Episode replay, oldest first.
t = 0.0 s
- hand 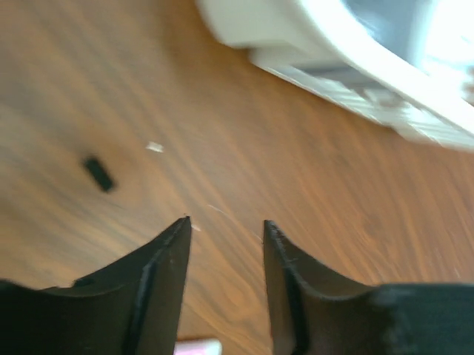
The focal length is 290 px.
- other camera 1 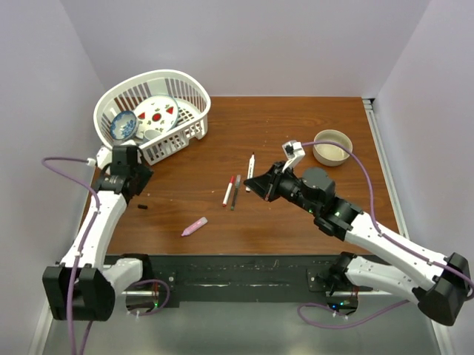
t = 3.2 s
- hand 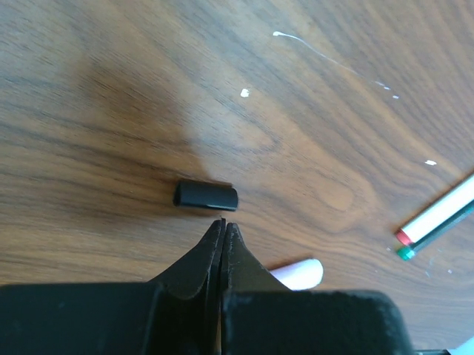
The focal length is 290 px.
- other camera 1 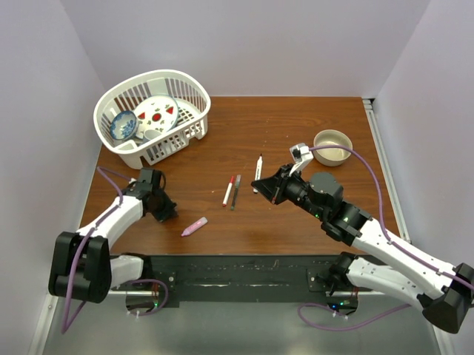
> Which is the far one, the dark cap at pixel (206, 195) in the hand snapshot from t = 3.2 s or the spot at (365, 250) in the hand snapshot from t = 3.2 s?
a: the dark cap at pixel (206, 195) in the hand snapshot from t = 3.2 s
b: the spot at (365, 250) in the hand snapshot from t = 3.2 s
b: the spot at (365, 250) in the hand snapshot from t = 3.2 s
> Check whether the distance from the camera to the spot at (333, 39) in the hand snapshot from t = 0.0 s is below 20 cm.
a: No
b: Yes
b: Yes
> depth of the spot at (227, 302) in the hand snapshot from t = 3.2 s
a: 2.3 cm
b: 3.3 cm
b: 3.3 cm
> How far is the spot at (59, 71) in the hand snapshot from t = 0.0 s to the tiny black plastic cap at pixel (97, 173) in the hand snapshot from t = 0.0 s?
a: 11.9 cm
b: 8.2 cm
b: 8.2 cm
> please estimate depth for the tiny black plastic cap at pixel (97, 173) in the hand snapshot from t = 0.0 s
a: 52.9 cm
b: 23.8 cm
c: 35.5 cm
b: 23.8 cm
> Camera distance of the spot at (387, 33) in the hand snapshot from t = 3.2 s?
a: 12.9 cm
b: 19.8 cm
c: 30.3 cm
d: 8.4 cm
a: 12.9 cm
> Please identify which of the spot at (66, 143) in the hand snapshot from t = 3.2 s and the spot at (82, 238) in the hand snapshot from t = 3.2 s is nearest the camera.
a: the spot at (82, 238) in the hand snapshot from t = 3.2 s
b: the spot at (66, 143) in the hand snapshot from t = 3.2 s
b: the spot at (66, 143) in the hand snapshot from t = 3.2 s
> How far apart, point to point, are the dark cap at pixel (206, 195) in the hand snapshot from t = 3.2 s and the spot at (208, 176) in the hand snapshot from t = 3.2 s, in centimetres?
1.0 cm
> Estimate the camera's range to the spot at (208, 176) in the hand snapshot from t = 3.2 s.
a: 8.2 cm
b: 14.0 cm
b: 14.0 cm
